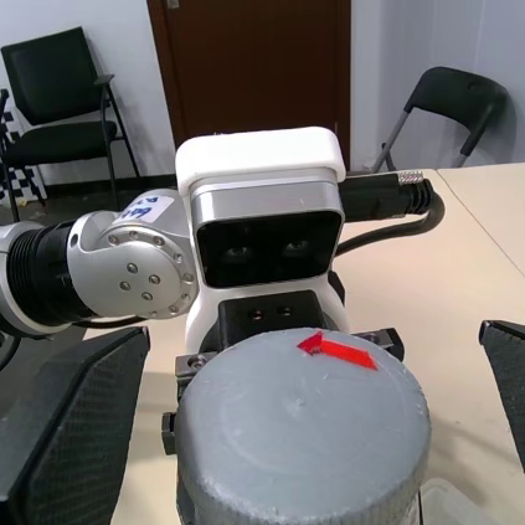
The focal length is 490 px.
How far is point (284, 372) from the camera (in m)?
0.089
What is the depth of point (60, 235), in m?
0.243
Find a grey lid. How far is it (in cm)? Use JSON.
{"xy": [302, 447], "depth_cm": 7.6}
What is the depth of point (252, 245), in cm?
13.9
